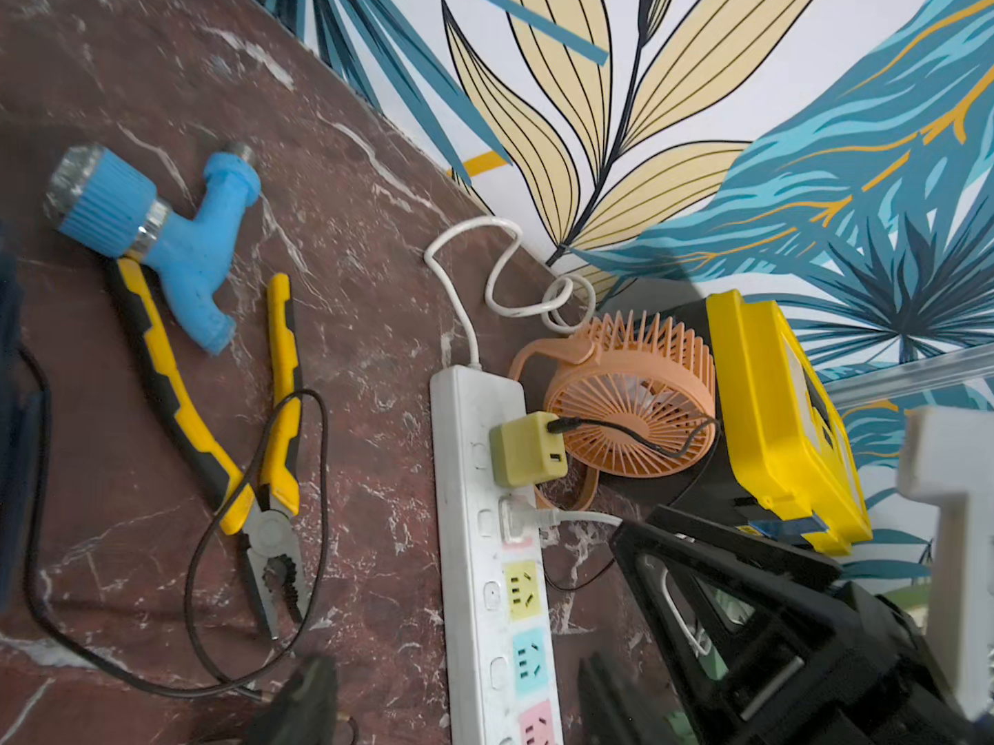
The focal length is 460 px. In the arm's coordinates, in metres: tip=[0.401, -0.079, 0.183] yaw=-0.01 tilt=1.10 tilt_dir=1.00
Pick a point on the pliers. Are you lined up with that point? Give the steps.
Pliers: at (283, 440)
Where the gripper would land if it went straight down: (181, 640)
Error right in the image ≈ 0.023 m
Error up in the image ≈ 0.086 m
Image right, in the arm's axes = (cos(yaw), sin(yaw)) = (cos(-0.01), sin(-0.01)) = (1.000, -0.010)
Image up, in the arm's axes = (-sin(yaw), cos(yaw)) = (0.010, 1.000)
Move = error right × image right + error up × image up = 0.023 × (1.000, -0.010) + 0.086 × (0.010, 1.000) = (0.024, 0.086) m
Target = tip + move = (0.401, -0.079) + (0.024, 0.086) = (0.425, 0.007) m
Length of the move = √(0.024² + 0.086²) = 0.089 m
Lined up (within 0.02 m)? 0.089 ≥ 0.02, so no
